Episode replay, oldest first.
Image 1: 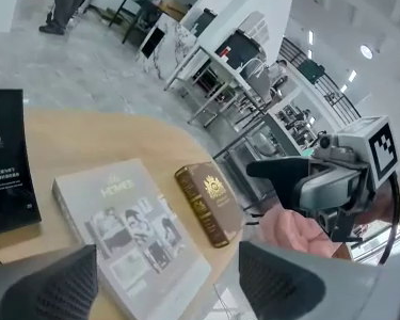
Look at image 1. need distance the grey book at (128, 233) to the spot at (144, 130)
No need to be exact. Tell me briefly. Straight line: 0.32 metres.
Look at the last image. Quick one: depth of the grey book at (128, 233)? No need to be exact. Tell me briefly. 0.21 metres from the camera.
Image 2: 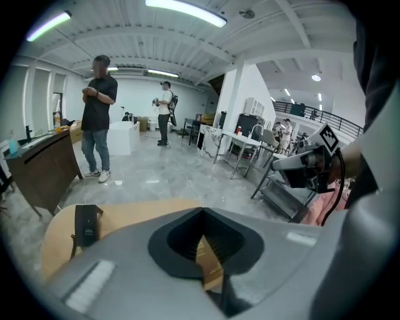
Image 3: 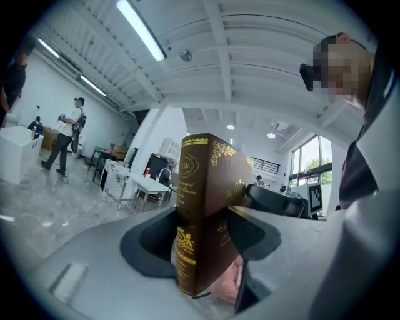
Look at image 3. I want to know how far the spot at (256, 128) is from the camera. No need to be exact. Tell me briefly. Maybe 6.01 metres.
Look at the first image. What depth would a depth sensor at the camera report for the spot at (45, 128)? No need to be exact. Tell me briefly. The camera is 0.22 metres from the spot at (45, 128).
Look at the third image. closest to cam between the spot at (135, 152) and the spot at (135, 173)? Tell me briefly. It looks like the spot at (135, 173) is nearer.
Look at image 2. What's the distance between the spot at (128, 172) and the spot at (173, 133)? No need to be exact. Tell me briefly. Estimated: 3.57 metres.
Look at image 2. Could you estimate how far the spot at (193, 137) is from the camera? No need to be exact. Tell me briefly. I'd estimate 3.93 metres.
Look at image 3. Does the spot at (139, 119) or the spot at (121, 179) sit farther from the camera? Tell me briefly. The spot at (139, 119).
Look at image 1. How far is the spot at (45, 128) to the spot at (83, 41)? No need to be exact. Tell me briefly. 2.12 metres
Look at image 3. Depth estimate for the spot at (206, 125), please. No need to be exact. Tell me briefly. Estimated at 7.49 metres.
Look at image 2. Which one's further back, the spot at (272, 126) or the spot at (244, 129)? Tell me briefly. The spot at (272, 126), I'd say.
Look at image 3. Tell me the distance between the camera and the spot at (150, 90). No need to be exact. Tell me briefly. 1.83 metres, roughly.
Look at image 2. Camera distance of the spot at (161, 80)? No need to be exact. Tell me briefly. About 3.18 metres.
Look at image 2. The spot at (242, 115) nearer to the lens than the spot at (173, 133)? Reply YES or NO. YES
